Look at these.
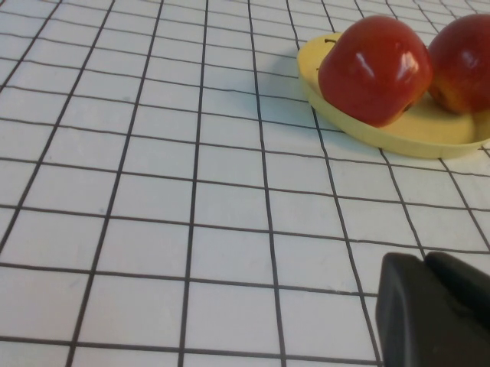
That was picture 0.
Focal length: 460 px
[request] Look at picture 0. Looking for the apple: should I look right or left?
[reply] right
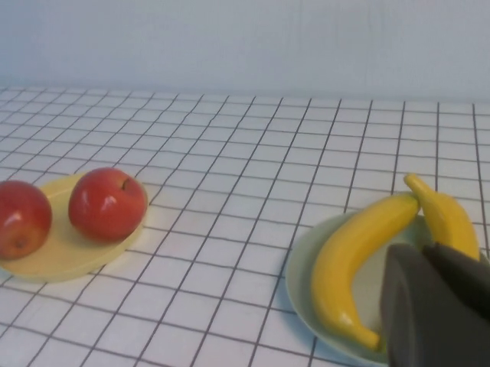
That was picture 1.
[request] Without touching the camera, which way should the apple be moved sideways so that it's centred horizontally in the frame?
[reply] right
